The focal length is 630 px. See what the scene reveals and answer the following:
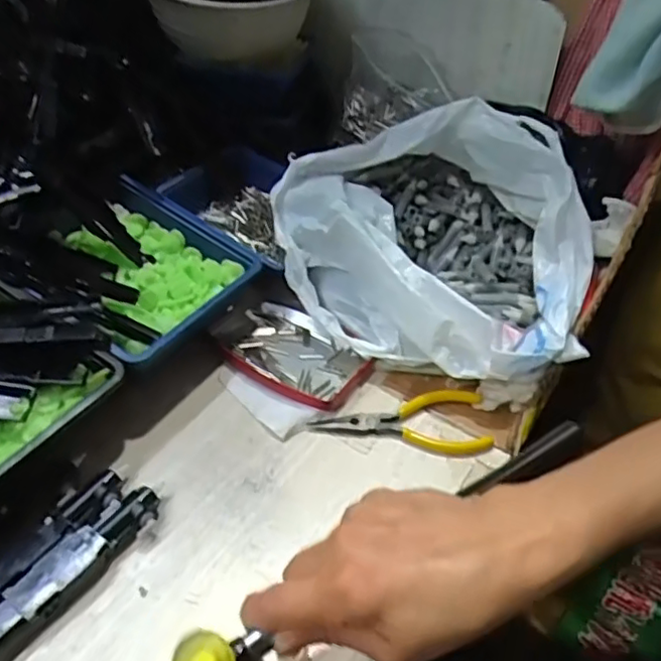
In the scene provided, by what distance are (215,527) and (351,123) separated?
1.350 ft

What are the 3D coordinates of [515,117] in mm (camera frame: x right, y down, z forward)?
(155, -179, 529)

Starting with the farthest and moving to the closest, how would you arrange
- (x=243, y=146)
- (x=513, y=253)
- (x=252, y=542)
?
1. (x=243, y=146)
2. (x=513, y=253)
3. (x=252, y=542)

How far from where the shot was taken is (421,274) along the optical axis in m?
0.469

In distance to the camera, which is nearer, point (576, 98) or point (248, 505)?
point (248, 505)

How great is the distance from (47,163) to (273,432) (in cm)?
25.2

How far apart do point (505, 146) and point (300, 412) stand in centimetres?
27.2

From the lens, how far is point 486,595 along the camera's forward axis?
0.825 feet

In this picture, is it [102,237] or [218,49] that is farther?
[218,49]

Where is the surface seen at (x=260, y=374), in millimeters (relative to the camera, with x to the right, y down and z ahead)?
(-53, 33, 474)

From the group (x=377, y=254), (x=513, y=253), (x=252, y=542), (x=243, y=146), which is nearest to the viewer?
(x=252, y=542)

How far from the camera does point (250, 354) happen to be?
49.7cm

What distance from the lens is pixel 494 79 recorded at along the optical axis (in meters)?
0.586

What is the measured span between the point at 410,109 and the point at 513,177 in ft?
0.478

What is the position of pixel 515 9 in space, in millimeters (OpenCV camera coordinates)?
(159, -275, 541)

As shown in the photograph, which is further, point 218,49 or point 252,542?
point 218,49

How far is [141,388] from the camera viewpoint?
0.465 meters

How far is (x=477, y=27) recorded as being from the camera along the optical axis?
58.1cm

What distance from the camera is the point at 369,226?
49.9 cm

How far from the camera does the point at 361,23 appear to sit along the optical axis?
24.79 inches

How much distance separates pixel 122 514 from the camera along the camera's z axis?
1.236 ft

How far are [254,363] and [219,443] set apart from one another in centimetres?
7.3

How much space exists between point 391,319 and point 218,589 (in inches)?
8.73
